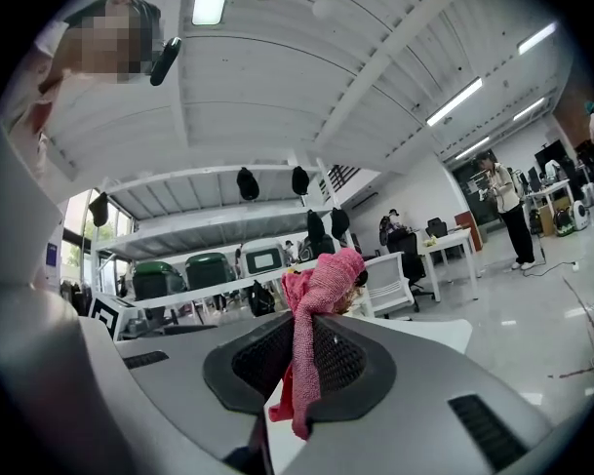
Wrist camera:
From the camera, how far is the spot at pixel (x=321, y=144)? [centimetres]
216.8 centimetres
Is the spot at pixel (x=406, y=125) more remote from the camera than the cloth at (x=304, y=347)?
Yep
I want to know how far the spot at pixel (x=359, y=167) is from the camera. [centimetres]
285.0 centimetres
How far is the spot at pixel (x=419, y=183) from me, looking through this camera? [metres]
3.279 metres
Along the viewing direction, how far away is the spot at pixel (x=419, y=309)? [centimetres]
146.0 centimetres
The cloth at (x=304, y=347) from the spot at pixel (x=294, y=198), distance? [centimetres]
184.7 centimetres
